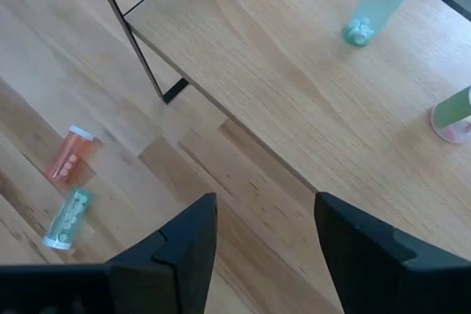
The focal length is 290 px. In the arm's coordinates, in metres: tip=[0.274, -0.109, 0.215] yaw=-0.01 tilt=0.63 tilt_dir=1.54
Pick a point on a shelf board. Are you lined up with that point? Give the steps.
Shelf board: at (326, 92)
Spot straight below the gripper: (249, 225)
Gap right in the picture ≈ 0.052 m
Gap up in the picture ≈ 0.091 m
Picture right, in the arm's axes = (cos(yaw), sin(yaw)) = (cos(-0.01), sin(-0.01)) = (1.000, -0.010)
Picture up, in the arm's axes = (-sin(yaw), cos(yaw)) = (0.010, 1.000)
Move = gap right × picture right + gap up × picture up = 0.052 × (1.000, -0.010) + 0.091 × (0.010, 1.000) = (0.053, 0.090) m
Goal = tip + move = (0.274, -0.109) + (0.053, 0.090) = (0.327, -0.019) m
Length of the move = √(0.053² + 0.090²) = 0.104 m
Lined up (within 0.02 m)? 0.104 ≥ 0.02, so no
